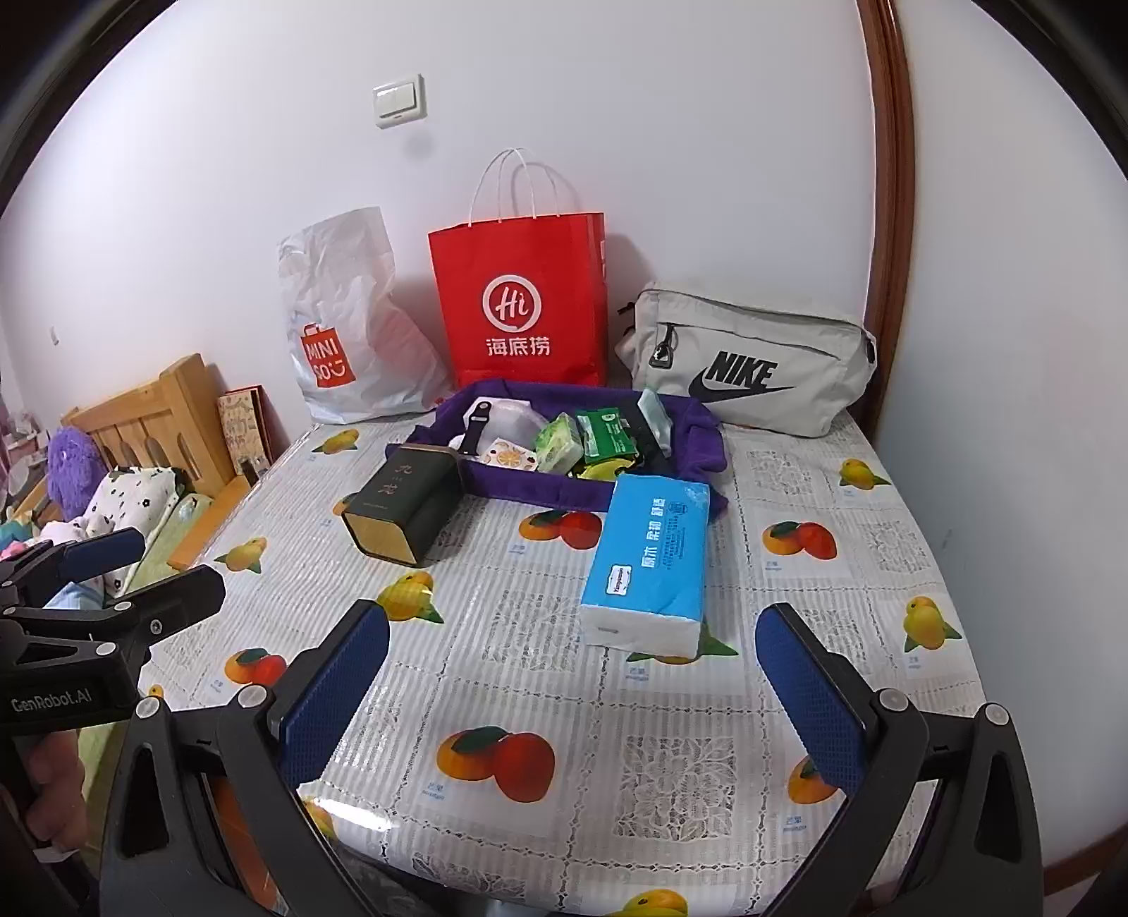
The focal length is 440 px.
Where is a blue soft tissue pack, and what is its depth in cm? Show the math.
Position in the image: (653, 558)
Edges: (590, 565), (705, 569)
Size in the image = sqrt((705 - 590)^2 + (569 - 565)^2) = 115 px
Real size ≈ 8.7 cm
Depth = focal length * real size / size in the image = 440 * 8.7 / 115 = 33.3 cm
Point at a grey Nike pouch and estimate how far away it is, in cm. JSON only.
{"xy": [748, 367], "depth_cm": 53.0}
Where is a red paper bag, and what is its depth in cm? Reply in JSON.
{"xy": [522, 304], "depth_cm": 56.3}
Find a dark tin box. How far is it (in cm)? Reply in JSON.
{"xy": [406, 505], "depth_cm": 38.6}
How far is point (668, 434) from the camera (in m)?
0.543
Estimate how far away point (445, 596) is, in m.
0.377
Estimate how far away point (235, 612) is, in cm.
35.0
